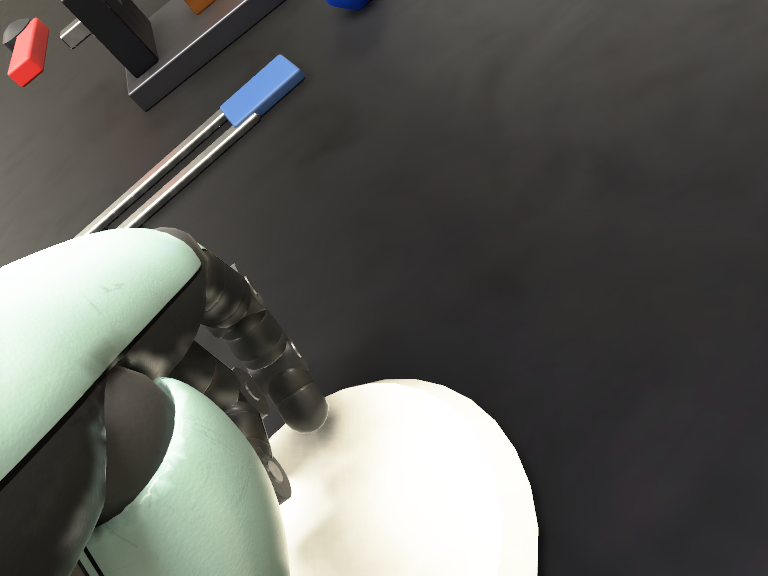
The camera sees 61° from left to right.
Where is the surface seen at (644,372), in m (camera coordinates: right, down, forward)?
(0.070, 0.023, 0.173)

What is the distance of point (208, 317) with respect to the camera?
0.16 metres

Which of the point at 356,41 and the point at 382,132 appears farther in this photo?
the point at 356,41

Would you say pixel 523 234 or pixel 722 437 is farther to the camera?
pixel 523 234

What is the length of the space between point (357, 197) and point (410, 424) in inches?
5.01

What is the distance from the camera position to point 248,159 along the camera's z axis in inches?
13.84

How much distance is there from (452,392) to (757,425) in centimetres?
7.9

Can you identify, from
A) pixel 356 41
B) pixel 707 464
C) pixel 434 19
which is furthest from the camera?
pixel 356 41

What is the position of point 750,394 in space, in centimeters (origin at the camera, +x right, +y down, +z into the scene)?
(8.9, 2.6, 15.7)

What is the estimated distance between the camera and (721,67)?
0.22 metres

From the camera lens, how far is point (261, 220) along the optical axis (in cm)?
31.1

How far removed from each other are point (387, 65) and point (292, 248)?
0.12 meters

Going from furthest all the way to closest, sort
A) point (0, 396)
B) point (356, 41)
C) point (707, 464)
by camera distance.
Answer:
point (356, 41), point (707, 464), point (0, 396)

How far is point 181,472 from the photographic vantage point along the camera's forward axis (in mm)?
84

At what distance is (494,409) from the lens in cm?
19.0

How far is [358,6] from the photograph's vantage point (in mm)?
382

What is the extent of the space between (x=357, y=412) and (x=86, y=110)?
18.21 inches

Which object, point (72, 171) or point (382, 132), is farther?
point (72, 171)

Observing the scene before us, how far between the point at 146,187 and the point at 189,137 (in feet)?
0.13

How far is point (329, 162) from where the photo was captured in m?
0.31

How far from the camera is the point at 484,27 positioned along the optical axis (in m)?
0.31

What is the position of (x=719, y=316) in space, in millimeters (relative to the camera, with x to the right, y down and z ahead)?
(89, 8, 171)

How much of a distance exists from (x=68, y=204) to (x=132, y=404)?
0.41 meters
